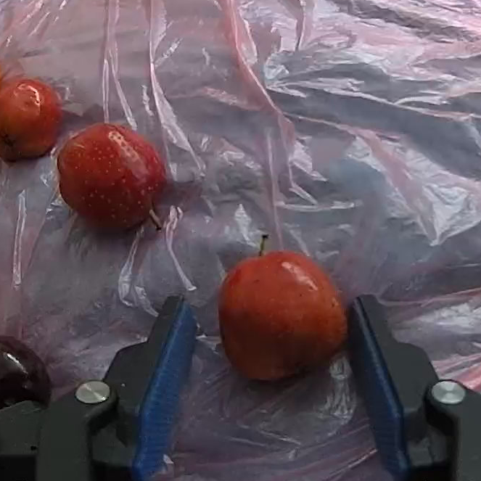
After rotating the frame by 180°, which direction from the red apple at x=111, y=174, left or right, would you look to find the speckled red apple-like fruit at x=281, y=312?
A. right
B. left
B.
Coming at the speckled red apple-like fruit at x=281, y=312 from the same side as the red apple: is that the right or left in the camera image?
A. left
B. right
A.
